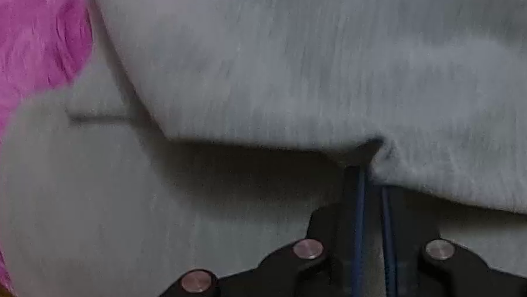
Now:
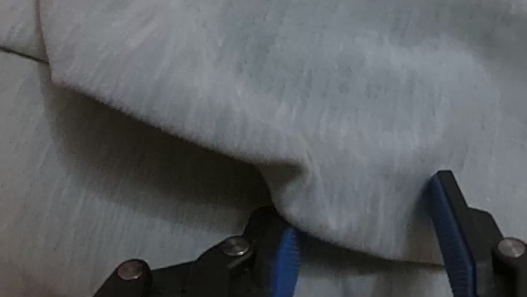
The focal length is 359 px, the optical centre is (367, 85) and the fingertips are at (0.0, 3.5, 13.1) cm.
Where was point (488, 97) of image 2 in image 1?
[518, 70]
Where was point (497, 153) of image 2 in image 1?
out of view
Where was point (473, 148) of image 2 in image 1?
[519, 112]
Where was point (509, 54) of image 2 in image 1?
out of view
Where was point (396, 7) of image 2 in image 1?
[423, 15]
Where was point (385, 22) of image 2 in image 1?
[417, 30]
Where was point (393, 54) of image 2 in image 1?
[430, 53]
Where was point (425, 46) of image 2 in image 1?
[455, 41]
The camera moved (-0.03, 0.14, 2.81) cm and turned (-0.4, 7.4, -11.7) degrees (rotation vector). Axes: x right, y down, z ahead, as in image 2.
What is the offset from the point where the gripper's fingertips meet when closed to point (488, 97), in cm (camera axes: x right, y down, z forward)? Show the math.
Same point in image 1: (518, 70)
Lens distortion: too large to triangulate
Depth ≈ 15.2 cm
Right of the camera ≈ 5.3 cm
Down from the camera ≈ 0.5 cm
From the fingertips = (right, down, depth) − fingertips = (5.3, 0.5, 15.2) − (0.0, 3.5, 13.1) = (5.3, -3.0, 2.1) cm
Between the fingers? no
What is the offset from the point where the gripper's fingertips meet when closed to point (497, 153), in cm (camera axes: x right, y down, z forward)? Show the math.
Same point in image 1: out of view, so can't triangulate
Depth ≈ 14.3 cm
Right of the camera ≈ 5.5 cm
Down from the camera ≈ 2.9 cm
From the fingertips = (right, down, depth) − fingertips = (5.5, 2.9, 14.3) − (0.0, 3.5, 13.1) = (5.5, -0.6, 1.2) cm
Between the fingers? no
